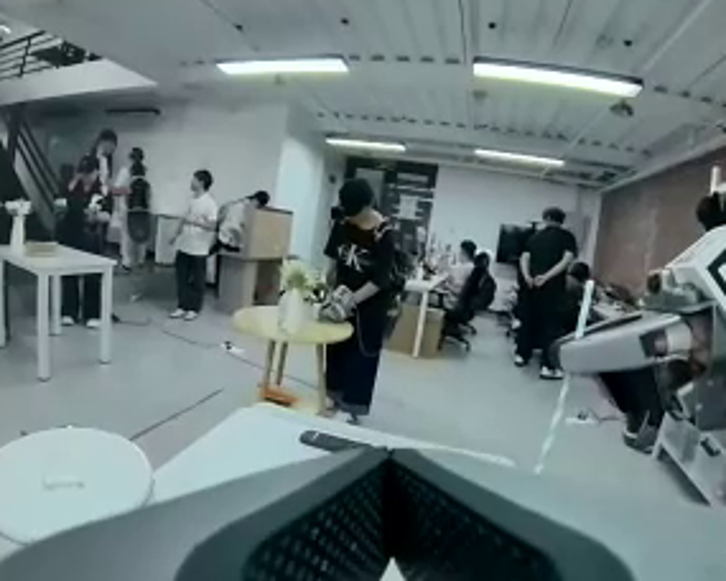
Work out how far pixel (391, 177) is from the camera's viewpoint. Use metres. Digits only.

4.97

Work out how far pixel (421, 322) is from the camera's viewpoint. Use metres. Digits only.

3.75

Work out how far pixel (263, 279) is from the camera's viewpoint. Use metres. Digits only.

4.55

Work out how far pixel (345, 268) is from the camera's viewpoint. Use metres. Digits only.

2.12

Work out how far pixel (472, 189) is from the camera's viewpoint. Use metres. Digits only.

4.85

